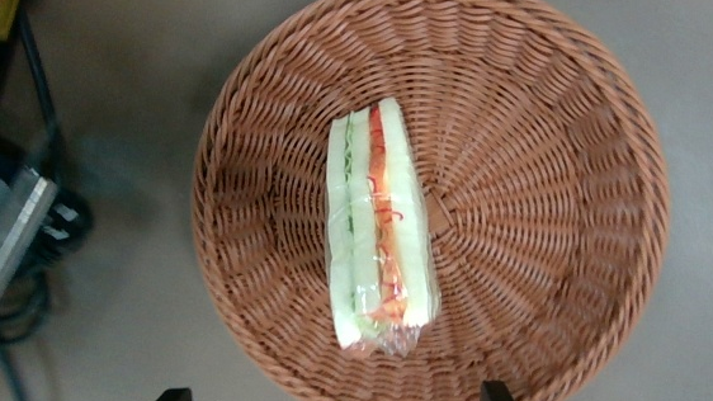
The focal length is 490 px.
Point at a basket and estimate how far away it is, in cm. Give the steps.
Position in the image: (539, 163)
Edges: (203, 273), (654, 135)
Size in the image = sqrt((654 - 203)^2 + (273 - 135)^2) = 472 px
True size ≈ 29.2 cm
Distance = focal length * true size / size in the image = 490 * 29.2 / 472 = 30.3 cm
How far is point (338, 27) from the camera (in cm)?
29.1
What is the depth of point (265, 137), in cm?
32.7
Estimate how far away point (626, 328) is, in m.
0.307
